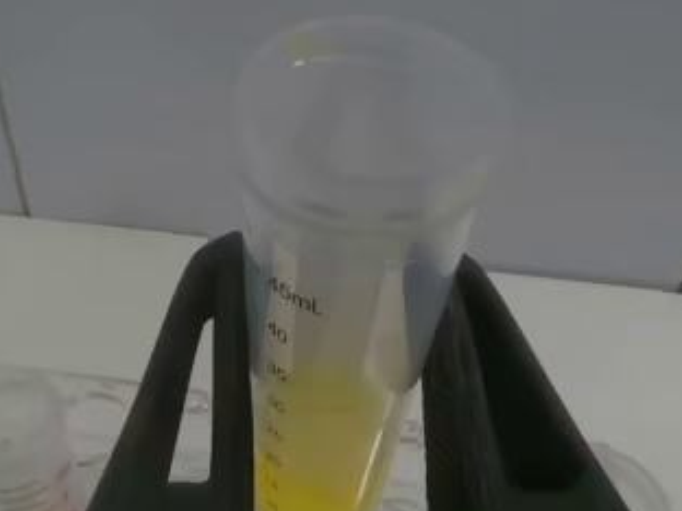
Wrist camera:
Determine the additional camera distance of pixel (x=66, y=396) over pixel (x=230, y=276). 223mm.
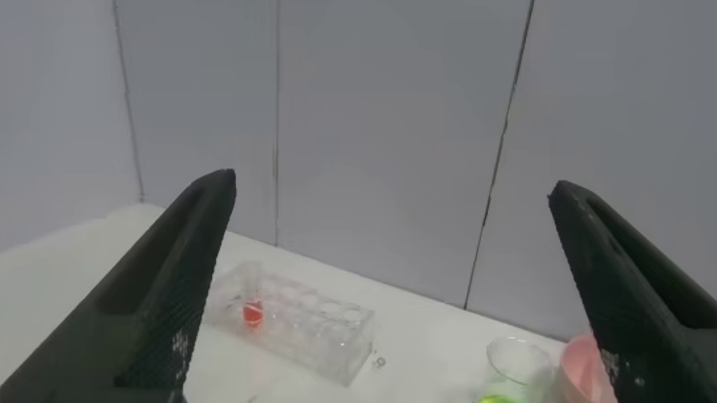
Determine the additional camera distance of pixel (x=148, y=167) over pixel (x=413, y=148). 310mm.
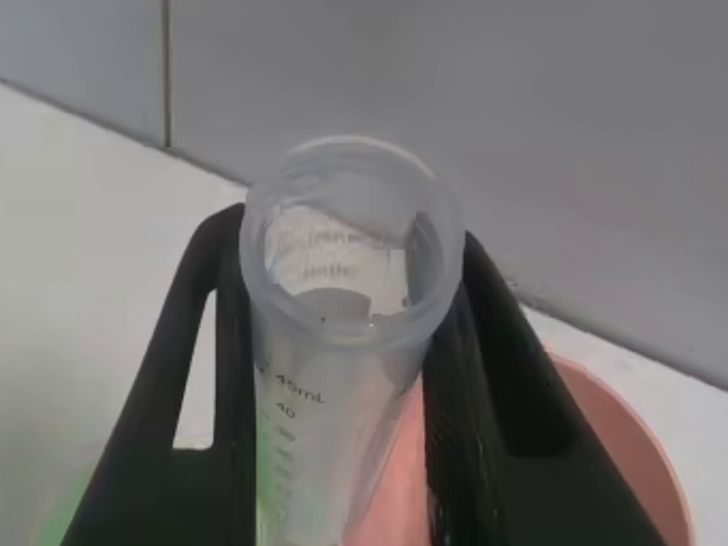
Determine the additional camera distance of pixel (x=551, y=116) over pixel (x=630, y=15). 47mm.
